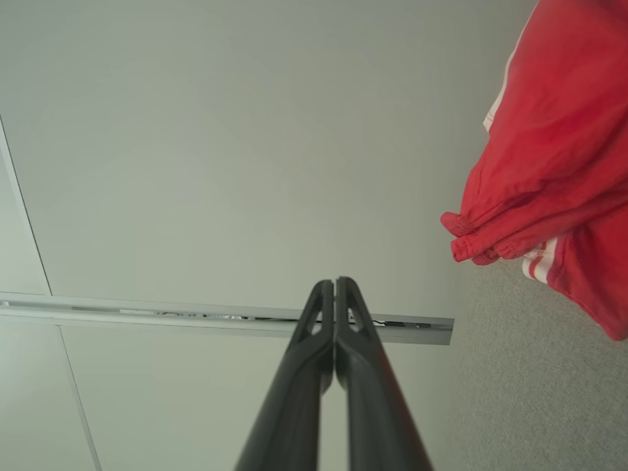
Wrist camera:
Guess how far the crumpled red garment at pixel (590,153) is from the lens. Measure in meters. 0.165
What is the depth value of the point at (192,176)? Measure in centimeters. 70.1
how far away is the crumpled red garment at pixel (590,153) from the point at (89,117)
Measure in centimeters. 79.3
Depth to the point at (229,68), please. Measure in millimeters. 639
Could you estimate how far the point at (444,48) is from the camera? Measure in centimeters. 60.3
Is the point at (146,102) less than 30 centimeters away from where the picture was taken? No.
